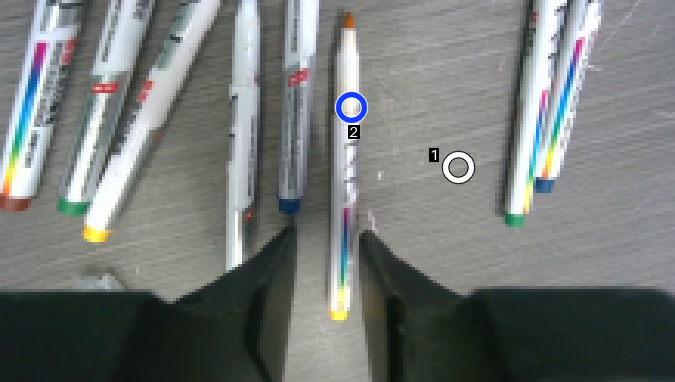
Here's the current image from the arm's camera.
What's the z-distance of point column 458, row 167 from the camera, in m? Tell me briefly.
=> It's 0.150 m away.
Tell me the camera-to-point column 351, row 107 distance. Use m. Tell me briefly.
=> 0.127 m from the camera.
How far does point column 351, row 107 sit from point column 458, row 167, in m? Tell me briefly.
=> I get 0.057 m.
